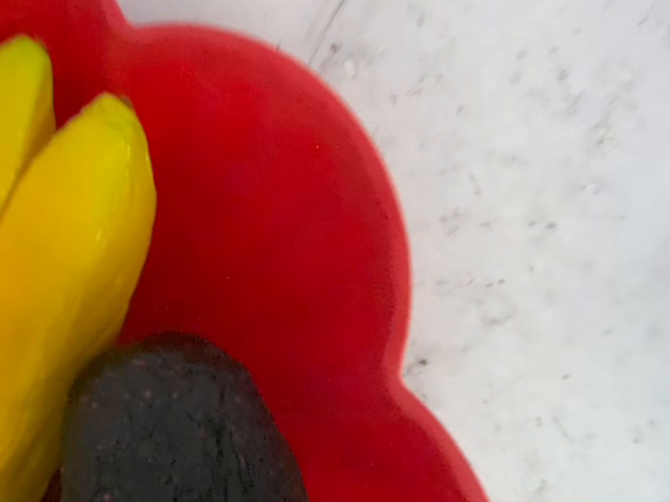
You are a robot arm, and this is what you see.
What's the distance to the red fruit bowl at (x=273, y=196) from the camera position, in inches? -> I'd say 5.6 in.
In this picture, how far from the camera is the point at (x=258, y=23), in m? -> Somewhere near 0.187 m.
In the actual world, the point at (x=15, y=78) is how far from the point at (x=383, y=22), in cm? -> It's about 10.4 cm.
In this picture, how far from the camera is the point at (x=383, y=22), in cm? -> The depth is 18.9 cm.
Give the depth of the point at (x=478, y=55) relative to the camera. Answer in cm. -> The camera is 19.0 cm from the point at (x=478, y=55).
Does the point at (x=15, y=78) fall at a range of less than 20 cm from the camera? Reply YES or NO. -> YES
